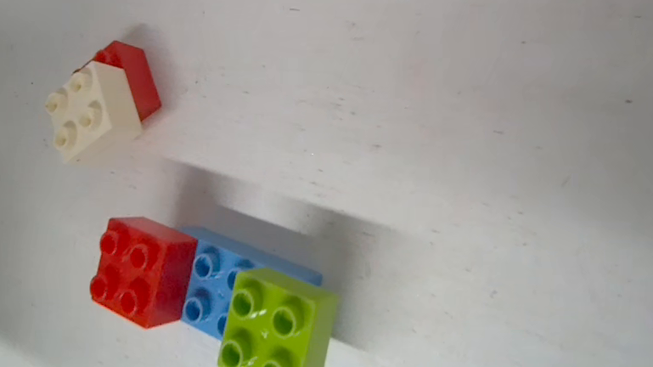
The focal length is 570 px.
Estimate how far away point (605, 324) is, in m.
0.176
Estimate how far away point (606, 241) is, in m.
0.179
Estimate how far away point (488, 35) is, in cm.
20.5
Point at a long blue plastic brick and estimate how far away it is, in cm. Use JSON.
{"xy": [225, 256], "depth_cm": 21.8}
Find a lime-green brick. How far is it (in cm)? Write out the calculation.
Position in the image: (282, 312)
Endpoints: (226, 324), (326, 346)
Span in the image = √((326 − 226)² + (346 − 324)²) = 102 px
Actual span ≈ 3.5 cm
Depth = focal length × actual span ÷ span in the image = 570 × 3.5 ÷ 102 = 19.6 cm
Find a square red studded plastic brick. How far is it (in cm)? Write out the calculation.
Position in the image: (146, 256)
Endpoints: (99, 262), (188, 282)
Span in the image = √((188 − 99)² + (282 − 262)²) = 91 px
Actual span ≈ 3.6 cm
Depth = focal length × actual span ÷ span in the image = 570 × 3.6 ÷ 91 = 22.5 cm
